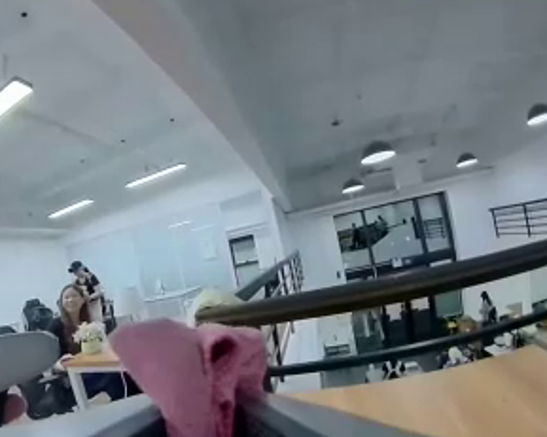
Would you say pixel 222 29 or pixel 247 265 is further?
pixel 247 265

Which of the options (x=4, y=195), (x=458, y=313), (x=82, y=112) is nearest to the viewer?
(x=82, y=112)

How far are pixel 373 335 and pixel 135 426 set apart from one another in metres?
7.487

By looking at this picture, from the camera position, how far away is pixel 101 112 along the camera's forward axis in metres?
3.494

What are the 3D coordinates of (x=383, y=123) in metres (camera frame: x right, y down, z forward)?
(2.117, -1.803, 5.412)

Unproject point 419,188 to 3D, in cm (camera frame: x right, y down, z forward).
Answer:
(331.3, -71.7, 641.1)

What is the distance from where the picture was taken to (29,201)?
4604 millimetres

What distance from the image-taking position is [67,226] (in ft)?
17.281

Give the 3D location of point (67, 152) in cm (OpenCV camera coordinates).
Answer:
(-338.6, -122.1, 395.3)

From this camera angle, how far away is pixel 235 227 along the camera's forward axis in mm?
5514

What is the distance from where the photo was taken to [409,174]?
610.8 cm

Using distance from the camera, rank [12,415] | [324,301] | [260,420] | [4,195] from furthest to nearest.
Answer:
[4,195] → [324,301] → [12,415] → [260,420]

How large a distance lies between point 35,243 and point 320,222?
6.436m

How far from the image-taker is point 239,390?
0.091 metres

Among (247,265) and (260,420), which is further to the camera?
(247,265)

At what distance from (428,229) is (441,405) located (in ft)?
21.433

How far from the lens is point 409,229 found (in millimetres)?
6422

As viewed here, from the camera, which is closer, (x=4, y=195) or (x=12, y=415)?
(x=12, y=415)

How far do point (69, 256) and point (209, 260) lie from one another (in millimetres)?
3279

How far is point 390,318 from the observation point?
21.755 feet

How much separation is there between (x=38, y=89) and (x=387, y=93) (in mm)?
4926

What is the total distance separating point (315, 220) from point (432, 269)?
596.9 cm

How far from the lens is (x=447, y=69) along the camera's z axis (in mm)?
3999
